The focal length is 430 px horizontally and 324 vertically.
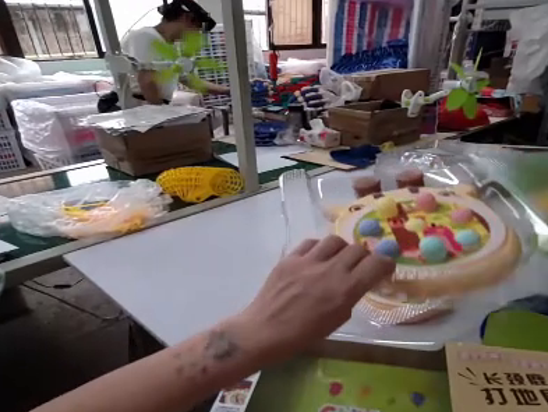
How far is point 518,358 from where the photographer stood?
0.484 meters

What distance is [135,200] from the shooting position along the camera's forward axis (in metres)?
1.019

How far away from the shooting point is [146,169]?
1432mm

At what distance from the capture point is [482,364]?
0.478 meters

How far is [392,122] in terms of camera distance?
5.022 feet

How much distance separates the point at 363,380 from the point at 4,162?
13.082 ft

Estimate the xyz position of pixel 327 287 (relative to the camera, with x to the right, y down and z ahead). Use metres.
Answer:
(0.038, 0.076, 0.307)

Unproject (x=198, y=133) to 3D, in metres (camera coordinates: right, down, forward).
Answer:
(-0.255, -0.325, 1.475)

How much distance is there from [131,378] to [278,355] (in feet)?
0.321

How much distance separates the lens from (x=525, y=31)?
6.630ft

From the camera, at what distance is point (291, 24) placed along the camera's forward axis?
21.100ft

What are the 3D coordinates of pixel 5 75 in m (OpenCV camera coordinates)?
(-2.218, -1.435, 3.622)

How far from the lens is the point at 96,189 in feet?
4.034

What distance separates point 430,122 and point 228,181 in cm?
103.6

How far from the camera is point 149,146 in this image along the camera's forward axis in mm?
1367
